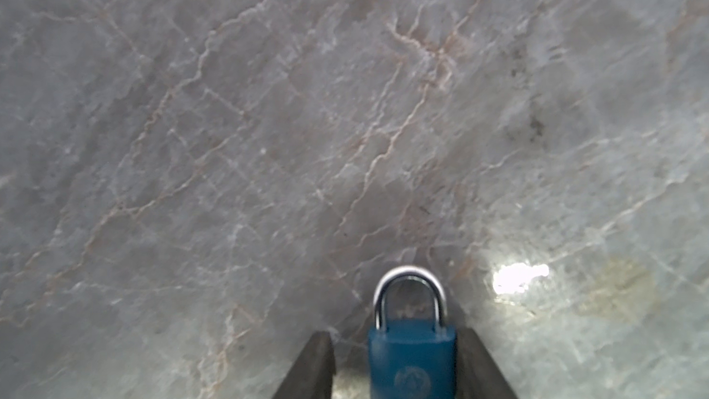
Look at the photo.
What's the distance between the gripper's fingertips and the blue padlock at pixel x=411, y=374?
11 millimeters
